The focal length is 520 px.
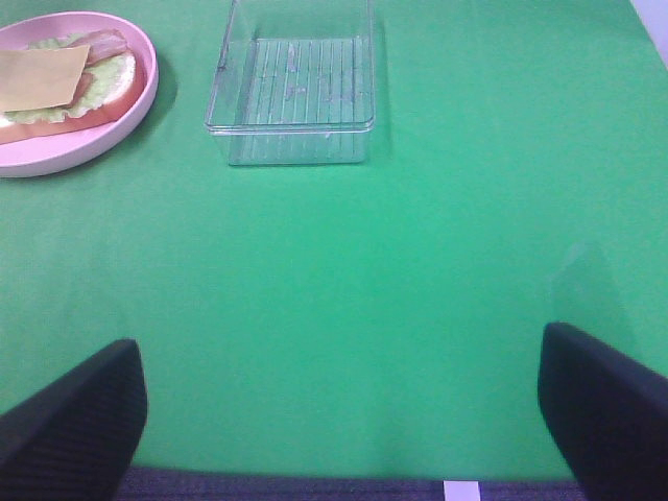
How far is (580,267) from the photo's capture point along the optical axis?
0.37 metres

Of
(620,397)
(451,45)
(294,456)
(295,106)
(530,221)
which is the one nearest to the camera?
(620,397)

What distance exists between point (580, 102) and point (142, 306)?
0.40 meters

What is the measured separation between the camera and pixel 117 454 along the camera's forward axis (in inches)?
4.16

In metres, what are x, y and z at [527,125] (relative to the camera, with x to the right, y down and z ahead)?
(0.165, -0.090, 0.446)

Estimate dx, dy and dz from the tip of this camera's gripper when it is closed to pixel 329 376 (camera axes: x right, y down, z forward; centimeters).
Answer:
(-0.3, 6.0, 21.1)

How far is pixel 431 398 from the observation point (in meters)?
0.32

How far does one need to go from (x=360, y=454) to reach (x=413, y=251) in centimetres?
14.5

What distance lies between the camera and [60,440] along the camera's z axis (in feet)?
0.28

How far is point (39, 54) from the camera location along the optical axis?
0.48m

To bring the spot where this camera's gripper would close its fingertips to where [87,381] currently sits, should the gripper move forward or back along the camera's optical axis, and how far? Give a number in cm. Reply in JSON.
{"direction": "back", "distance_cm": 2.5}

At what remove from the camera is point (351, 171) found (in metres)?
0.43

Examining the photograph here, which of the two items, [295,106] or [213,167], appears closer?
[213,167]

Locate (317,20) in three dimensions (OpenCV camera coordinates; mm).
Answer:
(-17, -220, 545)

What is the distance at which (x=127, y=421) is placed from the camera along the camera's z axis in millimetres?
110

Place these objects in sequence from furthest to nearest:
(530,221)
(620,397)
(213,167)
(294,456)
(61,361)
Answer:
1. (213,167)
2. (530,221)
3. (61,361)
4. (294,456)
5. (620,397)

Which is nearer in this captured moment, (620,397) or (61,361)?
(620,397)

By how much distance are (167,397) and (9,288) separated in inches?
5.96

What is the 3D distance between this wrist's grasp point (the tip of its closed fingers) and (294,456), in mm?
212

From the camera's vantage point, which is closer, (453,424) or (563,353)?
(563,353)

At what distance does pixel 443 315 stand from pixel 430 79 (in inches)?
9.40

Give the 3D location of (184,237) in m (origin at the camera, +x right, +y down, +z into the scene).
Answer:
(-0.114, 0.004, 0.397)

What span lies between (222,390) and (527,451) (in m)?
0.18

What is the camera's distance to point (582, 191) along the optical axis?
405mm

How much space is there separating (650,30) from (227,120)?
16.54 inches

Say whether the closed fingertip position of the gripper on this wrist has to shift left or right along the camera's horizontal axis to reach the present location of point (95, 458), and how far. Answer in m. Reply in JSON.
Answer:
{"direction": "left", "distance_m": 0.044}

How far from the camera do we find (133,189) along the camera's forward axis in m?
0.43
